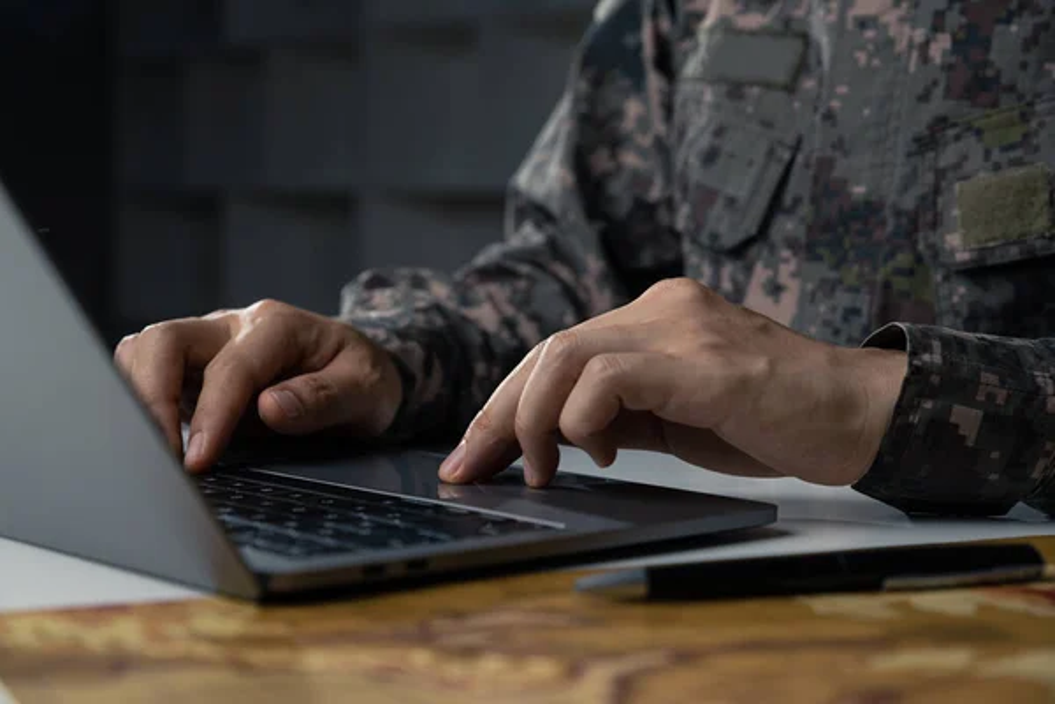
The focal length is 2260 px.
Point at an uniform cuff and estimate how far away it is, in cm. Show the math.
Pixel: (948, 428)
Endpoints: (934, 328), (959, 514)
Apparent size = √((959 - 934)² + (514 - 328)²) = 188 px
Actual size ≈ 7.3 cm
Depth = focal length · actual size / apparent size = 2260 · 7.3 / 188 = 87.8 cm
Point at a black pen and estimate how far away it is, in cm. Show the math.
Pixel: (829, 574)
Endpoints: (575, 588), (1050, 567)
Apparent size = √((1050 - 575)² + (588 - 567)²) = 475 px
Actual size ≈ 15.0 cm
Depth = focal length · actual size / apparent size = 2260 · 15.0 / 475 = 71.4 cm
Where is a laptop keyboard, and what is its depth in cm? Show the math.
Pixel: (338, 518)
Endpoints: (208, 500), (552, 528)
Apparent size = √((552 - 208)² + (528 - 500)²) = 345 px
Actual size ≈ 11.7 cm
Depth = focal length · actual size / apparent size = 2260 · 11.7 / 345 = 76.6 cm
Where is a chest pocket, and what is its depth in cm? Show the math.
Pixel: (734, 132)
Endpoints: (711, 250), (753, 32)
Apparent size = √((753 - 711)² + (250 - 32)²) = 222 px
Actual size ≈ 12.4 cm
Depth = focal length · actual size / apparent size = 2260 · 12.4 / 222 = 126.2 cm
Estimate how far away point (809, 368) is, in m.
0.848
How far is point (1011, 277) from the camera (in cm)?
110.6
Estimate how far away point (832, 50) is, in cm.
120.9
